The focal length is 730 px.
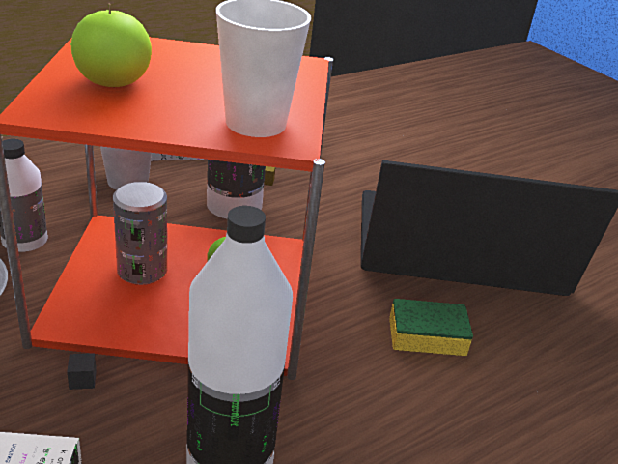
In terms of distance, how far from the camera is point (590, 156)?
1.436 meters

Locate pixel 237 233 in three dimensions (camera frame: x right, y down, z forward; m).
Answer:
(-0.056, 0.001, 0.574)

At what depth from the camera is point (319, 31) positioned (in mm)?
2702

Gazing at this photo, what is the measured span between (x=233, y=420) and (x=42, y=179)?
2.199ft

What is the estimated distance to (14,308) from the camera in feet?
3.002

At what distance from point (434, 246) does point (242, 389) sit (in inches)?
17.94

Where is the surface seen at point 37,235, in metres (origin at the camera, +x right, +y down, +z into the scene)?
(-0.373, 0.005, 1.007)

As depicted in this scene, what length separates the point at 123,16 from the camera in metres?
0.758

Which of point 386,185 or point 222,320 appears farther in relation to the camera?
point 386,185

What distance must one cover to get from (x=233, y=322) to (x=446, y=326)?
16.06 inches

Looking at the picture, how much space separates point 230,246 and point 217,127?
0.648ft

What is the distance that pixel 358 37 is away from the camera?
8.283 ft

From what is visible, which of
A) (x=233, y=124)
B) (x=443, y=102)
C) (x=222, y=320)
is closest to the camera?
(x=222, y=320)

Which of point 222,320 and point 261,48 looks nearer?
point 222,320

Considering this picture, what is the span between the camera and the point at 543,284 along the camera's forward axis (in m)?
1.041

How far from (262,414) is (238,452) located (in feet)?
0.163

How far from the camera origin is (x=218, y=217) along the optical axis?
44.33 inches

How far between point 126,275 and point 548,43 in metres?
1.417

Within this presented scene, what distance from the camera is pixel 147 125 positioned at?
72.8cm

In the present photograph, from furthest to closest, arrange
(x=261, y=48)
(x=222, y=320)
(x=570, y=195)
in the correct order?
1. (x=570, y=195)
2. (x=261, y=48)
3. (x=222, y=320)

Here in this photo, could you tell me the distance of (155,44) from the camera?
35.49 inches

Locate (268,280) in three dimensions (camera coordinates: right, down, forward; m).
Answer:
(-0.033, 0.040, 0.596)

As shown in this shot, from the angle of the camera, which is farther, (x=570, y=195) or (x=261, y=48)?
(x=570, y=195)
